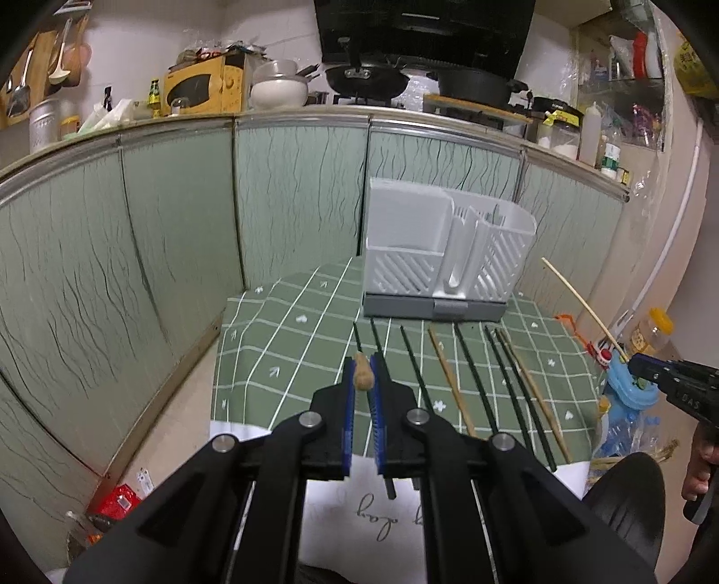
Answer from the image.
i need the depth for the point at (443, 246)
Roughly is fine.
14 in

Hey, which is nearer the camera, the point at (224, 192) or the point at (139, 196)?
the point at (139, 196)

The point at (325, 302) from the point at (224, 192), distance? Roughly is fine.
25 in

the camera and the point at (426, 204) more than 30 in apart? Reply YES or NO.
NO

Is it the case that the point at (325, 302) is closer to the camera than the point at (338, 183)? Reply YES or NO.
YES

